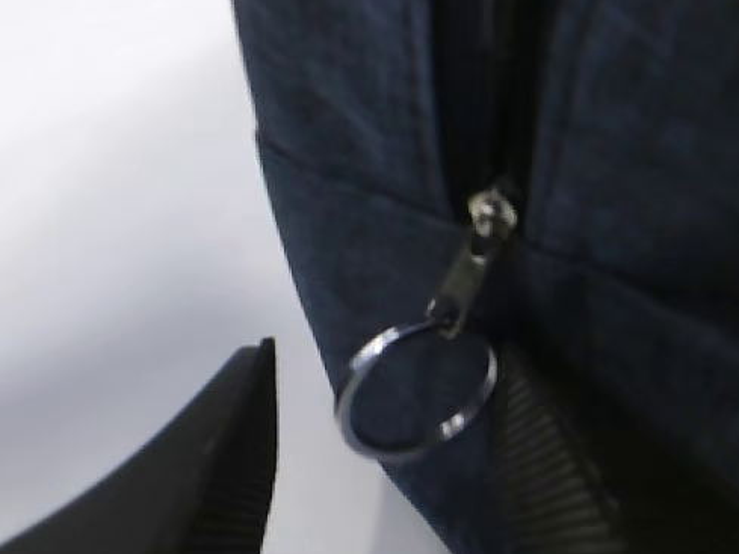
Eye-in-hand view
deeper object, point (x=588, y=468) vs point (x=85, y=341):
point (x=85, y=341)
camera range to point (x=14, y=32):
15 inches
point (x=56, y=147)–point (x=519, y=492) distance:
10 inches
